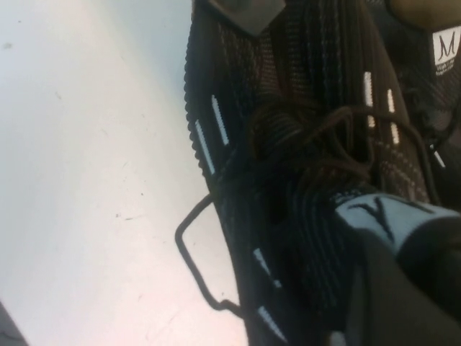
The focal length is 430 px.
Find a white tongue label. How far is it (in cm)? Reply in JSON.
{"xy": [447, 39], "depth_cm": 37.0}
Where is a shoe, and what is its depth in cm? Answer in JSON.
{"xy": [420, 32], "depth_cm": 38.9}
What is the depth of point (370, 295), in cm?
8.2
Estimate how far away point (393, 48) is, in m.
0.412
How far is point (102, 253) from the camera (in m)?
0.408
